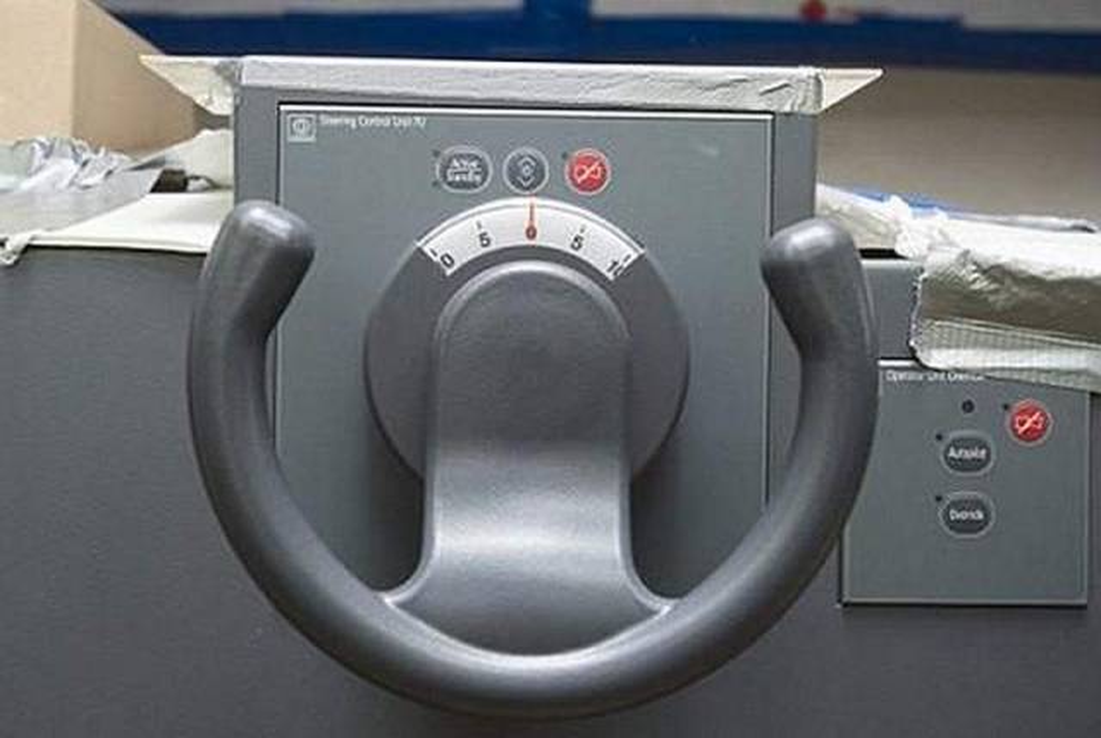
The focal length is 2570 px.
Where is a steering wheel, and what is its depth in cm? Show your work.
Pixel: (549, 449)
Opposite edges: (198, 455), (859, 485)
Span in the image = √((859 - 198)² + (485 - 455)²) = 662 px
True span ≈ 24.5 cm
Distance from the camera = focal length · true span / span in the image = 2570 · 24.5 / 662 = 95.1 cm
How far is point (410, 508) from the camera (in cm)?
106.0
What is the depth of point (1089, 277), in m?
1.092
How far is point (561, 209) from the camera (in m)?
1.028
